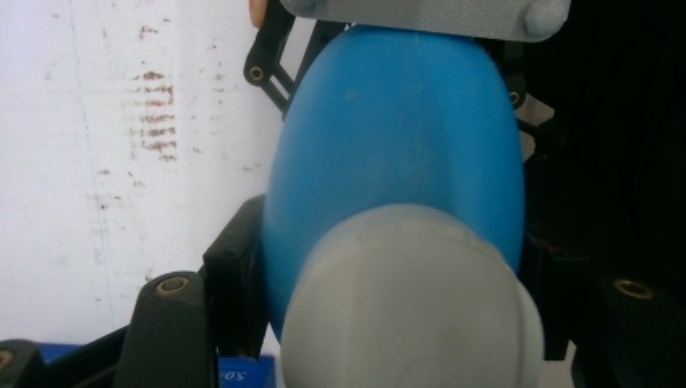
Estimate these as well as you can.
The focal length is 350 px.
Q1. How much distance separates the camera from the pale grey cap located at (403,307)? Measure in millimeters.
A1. 53 millimeters

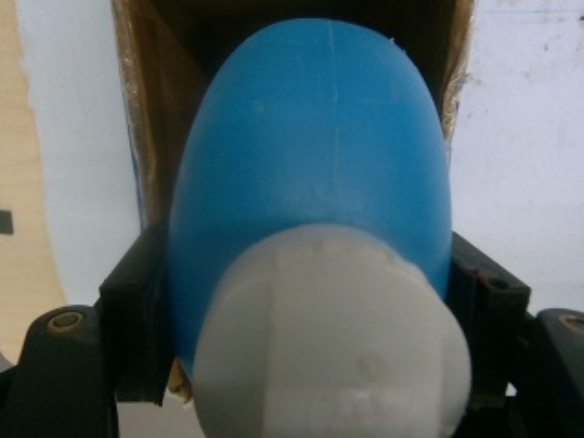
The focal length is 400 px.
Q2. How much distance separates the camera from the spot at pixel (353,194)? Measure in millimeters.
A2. 69 millimeters

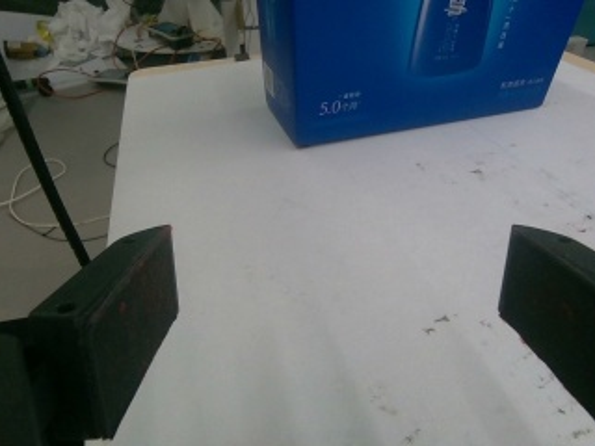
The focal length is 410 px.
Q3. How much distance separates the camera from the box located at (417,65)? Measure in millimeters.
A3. 371 millimeters

